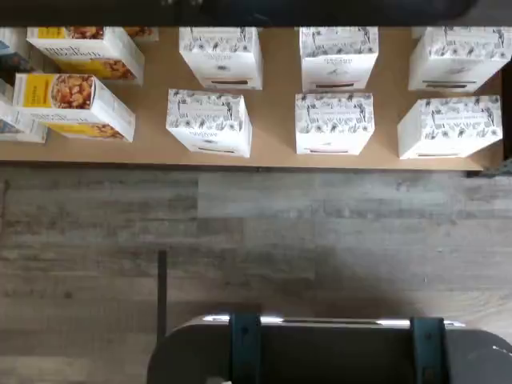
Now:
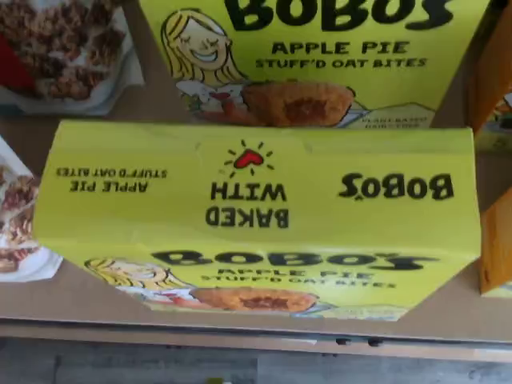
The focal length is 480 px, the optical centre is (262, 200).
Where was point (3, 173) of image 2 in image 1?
out of view
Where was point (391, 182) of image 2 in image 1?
out of view
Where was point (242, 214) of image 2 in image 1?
out of view
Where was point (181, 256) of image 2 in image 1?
out of view
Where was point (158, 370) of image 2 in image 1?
[104, 191]
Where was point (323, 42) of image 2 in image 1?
out of view
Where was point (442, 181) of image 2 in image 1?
out of view
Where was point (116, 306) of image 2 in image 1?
out of view
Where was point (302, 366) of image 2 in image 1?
[240, 184]
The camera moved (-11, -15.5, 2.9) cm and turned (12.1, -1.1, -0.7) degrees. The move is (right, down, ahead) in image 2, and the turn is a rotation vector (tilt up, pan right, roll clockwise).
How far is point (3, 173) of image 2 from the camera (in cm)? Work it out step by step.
Match in image 1: out of view, so can't triangulate
Estimated depth ≈ 24.0 cm
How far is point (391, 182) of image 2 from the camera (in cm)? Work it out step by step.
Match in image 1: out of view, so can't triangulate
Estimated depth ≈ 16.3 cm
